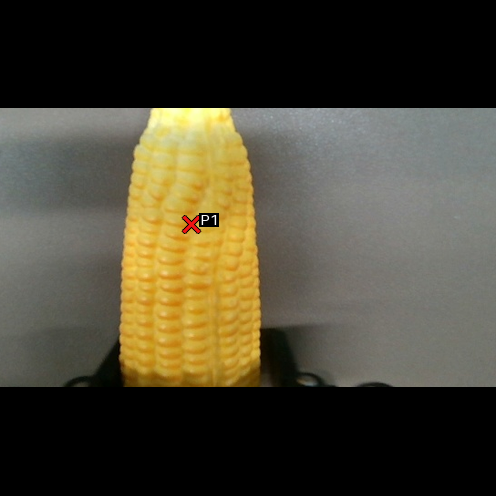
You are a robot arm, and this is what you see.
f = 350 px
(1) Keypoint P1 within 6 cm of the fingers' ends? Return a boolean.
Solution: false
